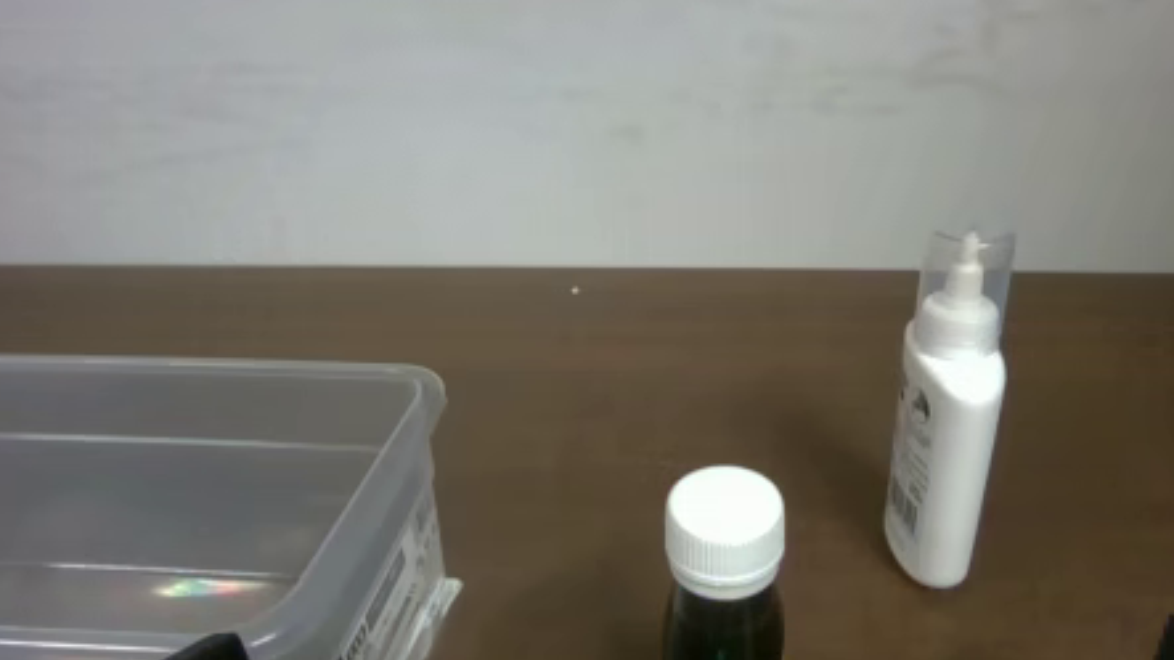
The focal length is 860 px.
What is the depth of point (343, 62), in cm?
57.5
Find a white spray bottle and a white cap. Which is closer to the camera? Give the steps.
White spray bottle: pixel (952, 356), depth ≈ 29.8 cm
White cap: pixel (722, 502), depth ≈ 21.4 cm
Compare the depths: 21.4 < 29.8
Closer to the camera: white cap
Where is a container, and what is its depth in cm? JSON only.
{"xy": [99, 510], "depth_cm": 34.6}
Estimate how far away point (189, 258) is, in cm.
65.5
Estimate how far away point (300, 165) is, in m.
0.612
